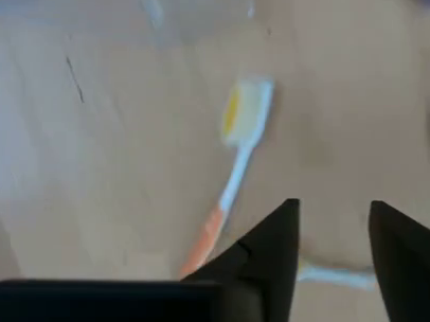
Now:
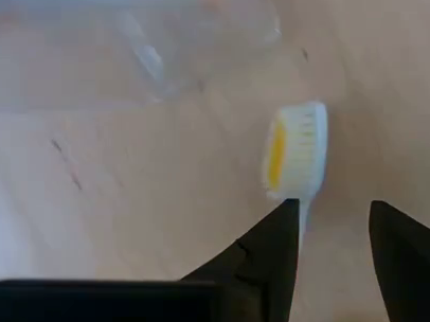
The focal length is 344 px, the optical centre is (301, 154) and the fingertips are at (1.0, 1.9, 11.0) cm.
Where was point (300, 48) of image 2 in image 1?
[266, 27]
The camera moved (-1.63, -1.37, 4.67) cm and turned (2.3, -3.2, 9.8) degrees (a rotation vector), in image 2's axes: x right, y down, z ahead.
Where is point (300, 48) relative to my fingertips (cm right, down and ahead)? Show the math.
Same point in image 1: (266, 27)
Lens distortion: small
With the camera's turn undone = (266, 27) rotated by (-2.3, 3.2, -9.8) degrees = (266, 49)
Parallax in x = 266 - 300 = -34 px
Pixels from centre = 266 - 301 = -35 px
Depth = (focal length * move right - pixels from centre * move ahead) / parallax = (344 * (-1.63) - (-35) * 4.67) / (-34) = (-560.72 - (-163.45)) / (-34) = -397.27 / (-34) = 11.7 cm
Right of the camera = (x - centre x) * depth / focal length = (300 - 301) * 11.7 / 344 = 0.0 cm
Down from the camera = (y - centre y) * depth / focal length = (48 - 154) * 11.7 / 344 = -3.6 cm
From the fingertips = (right, down, depth) - fingertips = (0.0, -3.6, 11.7) - (1.0, 1.9, 11.0) = (-1.0, -5.5, 0.7) cm
Between the fingers? no
